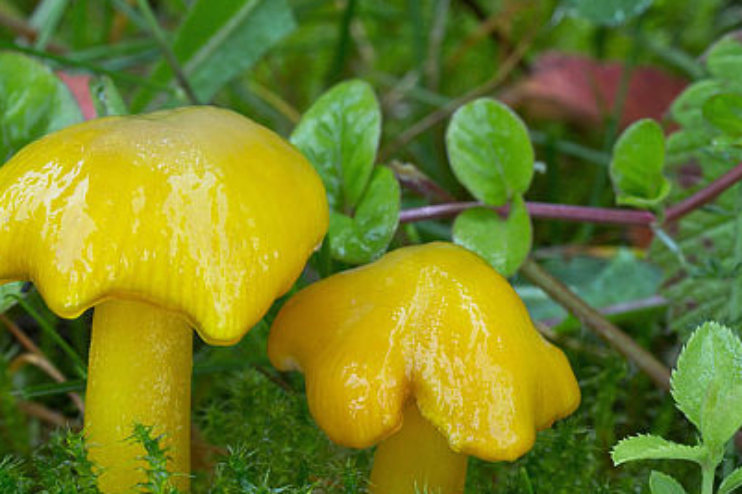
### How far is the plant stem at (620, 213) from me, looking through this camera (mm)? Reply in plain English.
The plant stem at (620, 213) is at a depth of 214 millimetres.

### Can you tell how far the spot at pixel (71, 258) is from the camera (mm)? Reply in plain English.
The spot at pixel (71, 258) has a depth from the camera of 169 millimetres.

### How far away from the viewer does the yellow mushroom at (145, 256) sit (mm)? Reply in plain English.
Seen from the camera, the yellow mushroom at (145, 256) lies at a depth of 169 millimetres.

### How far is the small seedling at (717, 422) from the yellow mushroom at (145, 256) (mm)? Reply in plain English.
The distance separating the small seedling at (717, 422) and the yellow mushroom at (145, 256) is roughly 62 millimetres.

### Checking: how far is the small seedling from my camera right now (mm)? Reply in plain English.
The small seedling has a depth from the camera of 176 millimetres.

### What's the camera depth reading for the spot at pixel (222, 139) (mm)? Reply in plain English.
The spot at pixel (222, 139) is at a depth of 177 millimetres.

### Between the plant stem at (620, 213) and the spot at pixel (37, 215), what's the distance (mm)? Reply in plain English.
The segment joining the plant stem at (620, 213) and the spot at pixel (37, 215) has a length of 78 millimetres.

